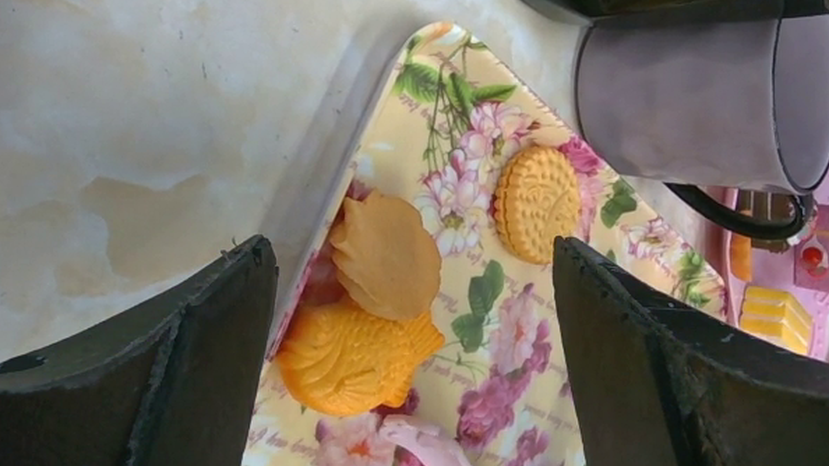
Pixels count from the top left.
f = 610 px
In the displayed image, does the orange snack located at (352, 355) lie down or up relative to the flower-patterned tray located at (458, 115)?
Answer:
down
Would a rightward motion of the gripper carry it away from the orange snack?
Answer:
yes
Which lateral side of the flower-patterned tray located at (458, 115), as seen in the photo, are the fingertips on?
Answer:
left
